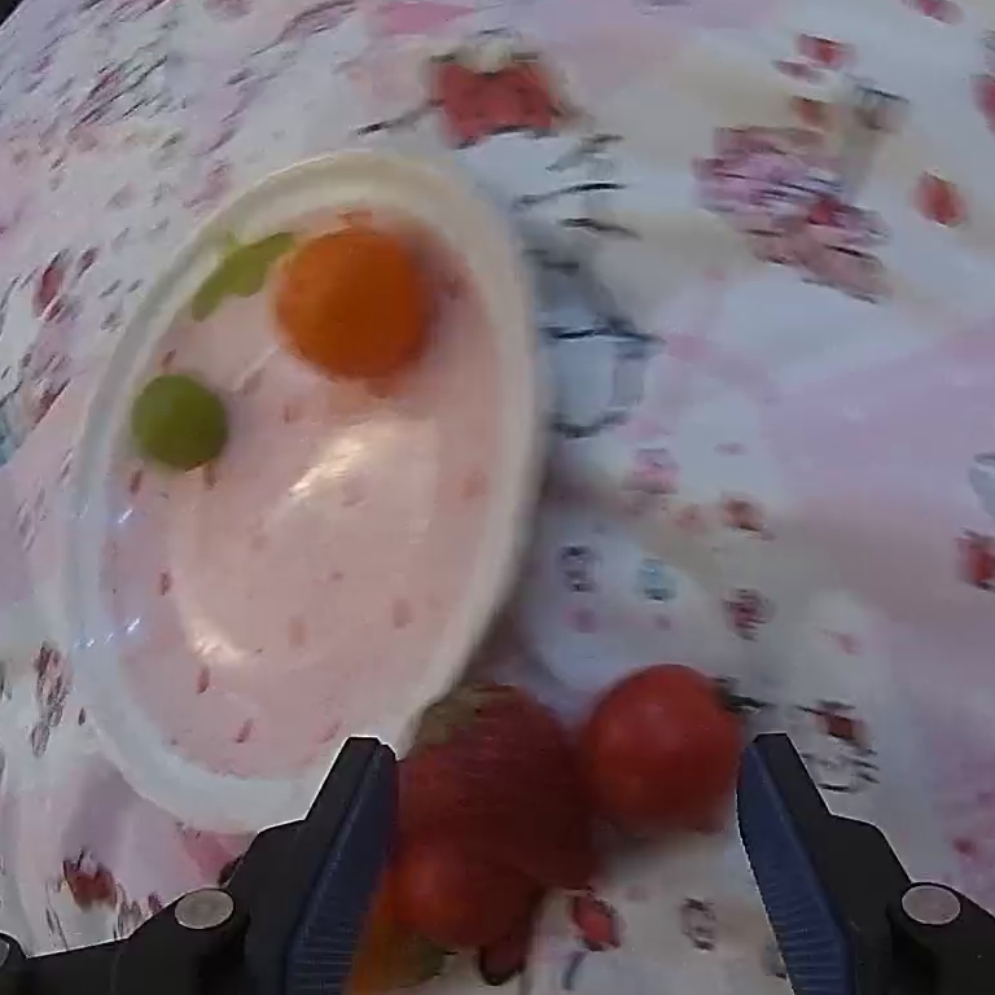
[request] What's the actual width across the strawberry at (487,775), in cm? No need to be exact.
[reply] 3 cm wide.
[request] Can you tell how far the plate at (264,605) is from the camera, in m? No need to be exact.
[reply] 0.23 m or so.
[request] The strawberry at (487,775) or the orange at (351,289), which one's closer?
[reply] The strawberry is closest.
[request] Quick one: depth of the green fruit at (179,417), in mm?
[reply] 234 mm, roughly.
